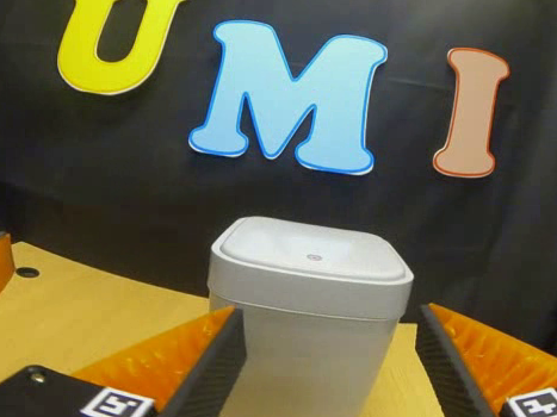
**Camera distance of point <422, 399>?**
50.4 cm

**Estimate the camera's range to point <342, 403>.**
38.6 cm

**How far from the camera would you say point <470, 277> is?**
79.8 cm

**what's the real distance point <422, 399> to point <271, 269>**
39.2 cm

